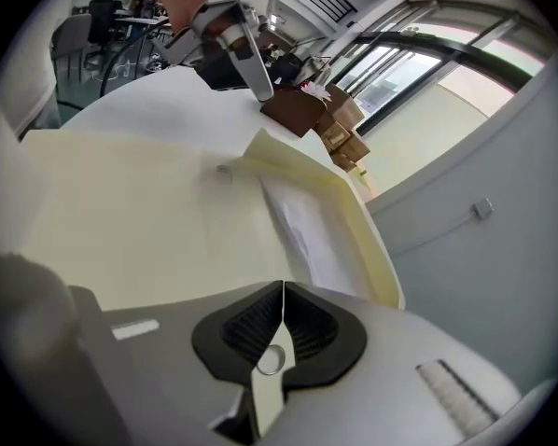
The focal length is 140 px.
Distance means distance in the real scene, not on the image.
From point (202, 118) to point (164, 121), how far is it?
6.7 centimetres

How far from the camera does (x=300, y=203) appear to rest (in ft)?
0.72

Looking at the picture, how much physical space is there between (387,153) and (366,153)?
0.28 meters

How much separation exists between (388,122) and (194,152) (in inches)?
70.36

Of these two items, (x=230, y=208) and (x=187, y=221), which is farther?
(x=230, y=208)

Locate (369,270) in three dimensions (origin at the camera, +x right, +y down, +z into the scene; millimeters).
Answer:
(167, 91, 231)

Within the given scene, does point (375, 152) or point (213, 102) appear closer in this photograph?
point (213, 102)

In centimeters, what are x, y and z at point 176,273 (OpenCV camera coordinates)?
(-7.7, 3.9, 9.1)

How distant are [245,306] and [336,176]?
0.25m

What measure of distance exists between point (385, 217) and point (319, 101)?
0.75 m

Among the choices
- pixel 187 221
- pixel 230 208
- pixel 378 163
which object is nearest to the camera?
pixel 187 221

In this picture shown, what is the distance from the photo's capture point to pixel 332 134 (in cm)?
82.5

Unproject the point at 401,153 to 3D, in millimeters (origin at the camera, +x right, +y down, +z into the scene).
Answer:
(1088, -594, 905)

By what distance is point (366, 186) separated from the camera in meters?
1.18

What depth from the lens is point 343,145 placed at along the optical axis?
0.92 metres

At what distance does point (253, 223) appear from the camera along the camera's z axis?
0.15 metres

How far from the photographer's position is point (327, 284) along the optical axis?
6.96 inches

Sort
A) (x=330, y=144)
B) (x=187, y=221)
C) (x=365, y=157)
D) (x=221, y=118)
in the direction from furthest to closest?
(x=365, y=157) > (x=330, y=144) > (x=221, y=118) > (x=187, y=221)

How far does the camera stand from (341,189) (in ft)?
0.85

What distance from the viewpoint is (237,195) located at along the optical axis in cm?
15.7

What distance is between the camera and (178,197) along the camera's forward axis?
114 millimetres

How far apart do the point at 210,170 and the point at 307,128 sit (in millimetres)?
361

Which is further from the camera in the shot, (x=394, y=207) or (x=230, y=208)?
(x=394, y=207)
